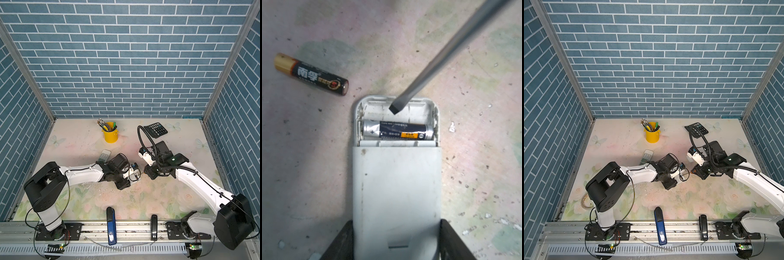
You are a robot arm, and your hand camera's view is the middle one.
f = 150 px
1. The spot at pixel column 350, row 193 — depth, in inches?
3.8 inches
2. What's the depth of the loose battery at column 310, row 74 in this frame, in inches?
3.7 inches
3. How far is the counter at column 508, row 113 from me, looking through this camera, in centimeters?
10.5 centimeters
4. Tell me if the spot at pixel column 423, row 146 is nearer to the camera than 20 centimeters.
yes
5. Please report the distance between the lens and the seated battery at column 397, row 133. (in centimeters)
8.8 centimeters
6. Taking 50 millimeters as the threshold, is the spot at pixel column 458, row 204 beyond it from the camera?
yes
